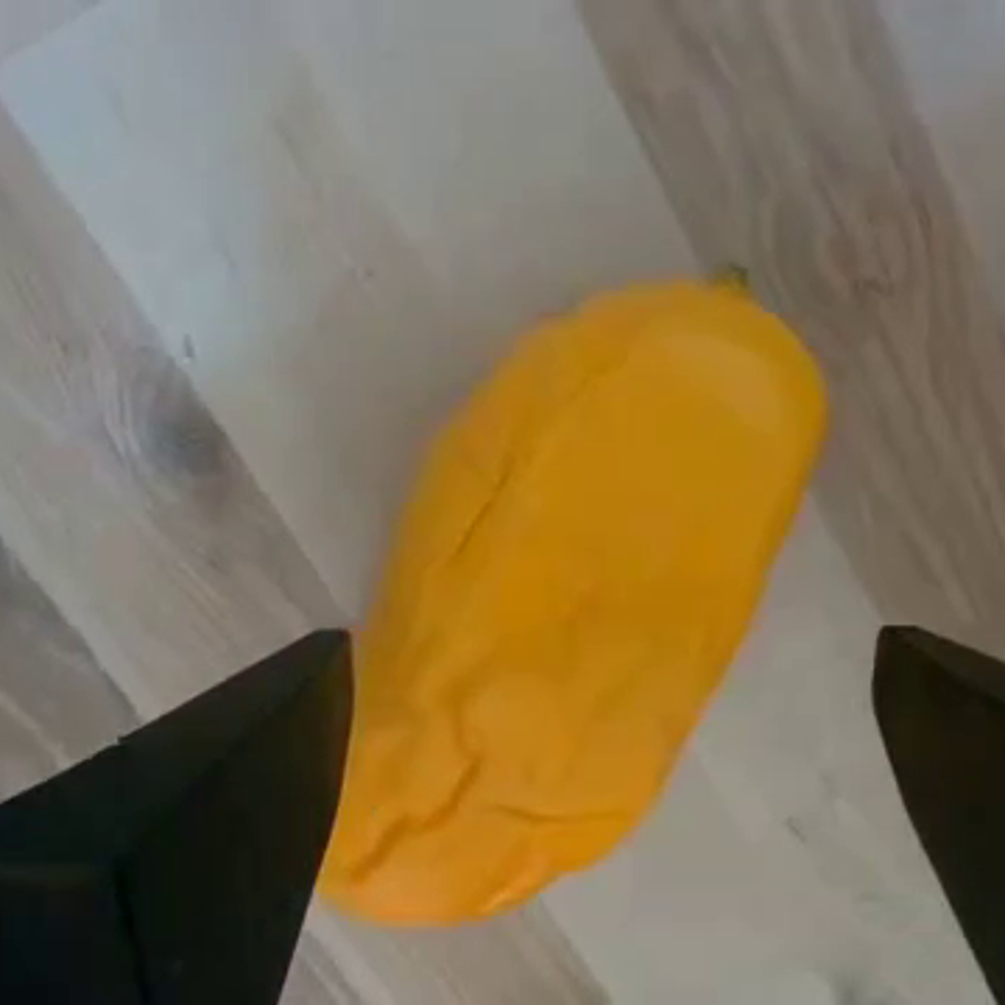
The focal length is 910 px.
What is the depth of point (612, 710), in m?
0.136
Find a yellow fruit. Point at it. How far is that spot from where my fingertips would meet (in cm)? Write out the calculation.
Where the fingertips would meet: at (629, 671), depth ≈ 11.0 cm
Yellow fruit: at (615, 473), depth ≈ 13.0 cm
Ahead = object depth - fingertip depth = 13.0 - 11.0 = 2.0 cm
Right of the fingertips ≈ 0.0 cm
Down from the fingertips ≈ -2.5 cm
Straight-line distance = √(ahead² + right² + down²) = √(2.0² + 0.0² + (-2.5)²) = 3.2 cm
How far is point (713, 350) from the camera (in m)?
0.129
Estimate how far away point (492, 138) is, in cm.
15.5
